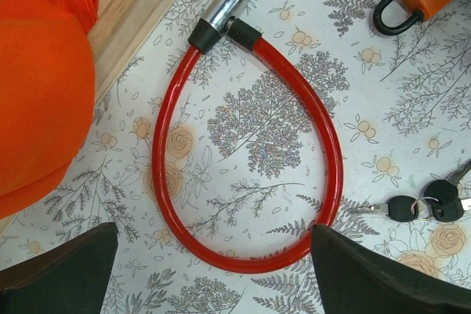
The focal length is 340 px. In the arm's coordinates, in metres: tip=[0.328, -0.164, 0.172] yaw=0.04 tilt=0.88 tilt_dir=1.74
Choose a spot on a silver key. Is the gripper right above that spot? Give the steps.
Silver key: pixel (460, 173)
Where the gripper would land: (243, 206)
Error right in the picture ≈ 0.179 m
Error up in the picture ≈ 0.030 m
Picture right, in the arm's axes = (cos(yaw), sin(yaw)) = (cos(0.04), sin(0.04)) = (0.999, 0.040)
Picture up, in the arm's axes = (-sin(yaw), cos(yaw)) = (-0.040, 0.999)
Move = error right * picture right + error up * picture up = 0.179 * (0.999, 0.040) + 0.030 * (-0.040, 0.999) = (0.178, 0.037) m
Goal = tip + move = (0.328, -0.164) + (0.178, 0.037) = (0.506, -0.127) m
Distance to move = sqrt(0.178^2 + 0.037^2) = 0.182 m
Lined up (within 0.02 m)? 0.182 >= 0.02, so no
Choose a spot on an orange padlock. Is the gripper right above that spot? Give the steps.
Orange padlock: pixel (421, 9)
Where the gripper would land: (243, 206)
Error right in the picture ≈ 0.143 m
Error up in the picture ≈ 0.158 m
Picture right, in the arm's axes = (cos(yaw), sin(yaw)) = (cos(0.04), sin(0.04)) = (0.999, 0.040)
Picture up, in the arm's axes = (-sin(yaw), cos(yaw)) = (-0.040, 0.999)
Move = error right * picture right + error up * picture up = 0.143 * (0.999, 0.040) + 0.158 * (-0.040, 0.999) = (0.137, 0.164) m
Goal = tip + move = (0.328, -0.164) + (0.137, 0.164) = (0.465, 0.000) m
Distance to move = sqrt(0.137^2 + 0.164^2) = 0.214 m
Lined up (within 0.02 m)? 0.214 >= 0.02, so no
